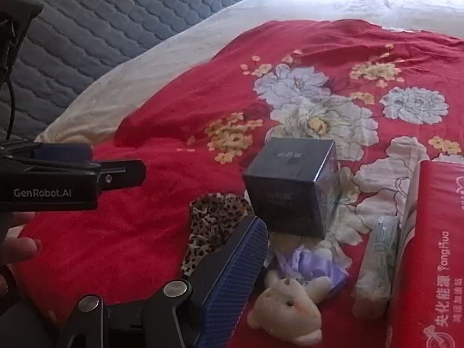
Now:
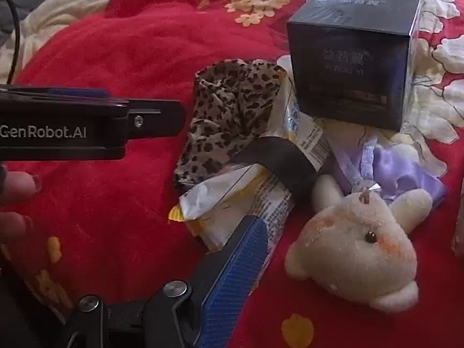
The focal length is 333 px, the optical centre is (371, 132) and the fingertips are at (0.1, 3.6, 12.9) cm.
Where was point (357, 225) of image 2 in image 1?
[282, 296]
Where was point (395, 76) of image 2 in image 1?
[315, 204]
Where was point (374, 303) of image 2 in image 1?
[293, 340]
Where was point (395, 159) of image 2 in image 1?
[313, 258]
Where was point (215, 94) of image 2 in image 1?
[203, 219]
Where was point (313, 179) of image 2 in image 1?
[264, 272]
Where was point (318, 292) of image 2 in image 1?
[266, 336]
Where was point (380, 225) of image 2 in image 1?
[295, 296]
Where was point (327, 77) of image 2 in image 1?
[272, 207]
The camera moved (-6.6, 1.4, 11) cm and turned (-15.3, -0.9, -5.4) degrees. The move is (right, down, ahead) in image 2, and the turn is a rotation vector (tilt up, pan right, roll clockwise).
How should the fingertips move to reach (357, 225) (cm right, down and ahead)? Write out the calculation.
Match in image 1: (282, 296)
Lens distortion: too large to triangulate
Depth by eye: about 13.7 cm
Right of the camera = (x - centre x) * depth / focal length = (357 - 371) * 13.7 / 333 = -0.6 cm
Down from the camera = (y - centre y) * depth / focal length = (225 - 132) * 13.7 / 333 = 3.8 cm
From the fingertips = (right, down, depth) - fingertips = (-0.6, 3.8, 13.7) - (0.1, 3.6, 12.9) = (-0.7, 0.2, 0.8) cm
If I closed now, would that point be between the fingertips? maybe
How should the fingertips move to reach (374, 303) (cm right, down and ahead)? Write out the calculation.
Match in image 1: (293, 340)
Lens distortion: too large to triangulate
Depth by eye: about 13.0 cm
Right of the camera: about 0.1 cm
Down from the camera: about 7.3 cm
From the fingertips = (right, down, depth) - fingertips = (0.1, 7.3, 13.0) - (0.1, 3.6, 12.9) = (0.0, 3.7, 0.1) cm
If I closed now, would that point be between the fingertips? no
